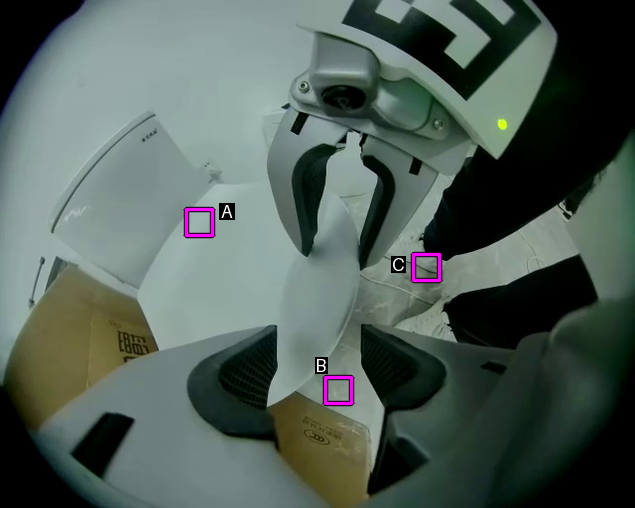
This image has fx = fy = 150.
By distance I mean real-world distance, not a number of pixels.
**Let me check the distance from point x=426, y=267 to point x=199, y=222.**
From point x=426, y=267 to point x=199, y=222 it is 74.6 centimetres.

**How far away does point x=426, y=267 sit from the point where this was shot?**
Looking through the camera, point x=426, y=267 is about 53.3 centimetres away.

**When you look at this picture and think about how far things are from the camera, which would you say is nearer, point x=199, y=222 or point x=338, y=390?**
Looking at point x=199, y=222 and point x=338, y=390, what sits nearer the lens is point x=199, y=222.

